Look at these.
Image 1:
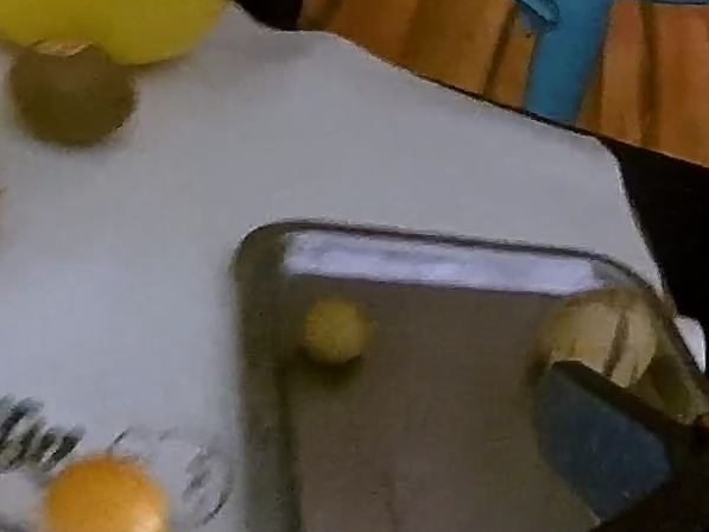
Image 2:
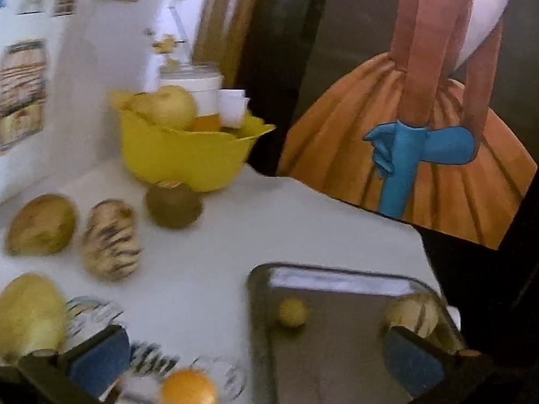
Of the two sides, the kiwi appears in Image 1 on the left.
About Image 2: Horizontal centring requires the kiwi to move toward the right.
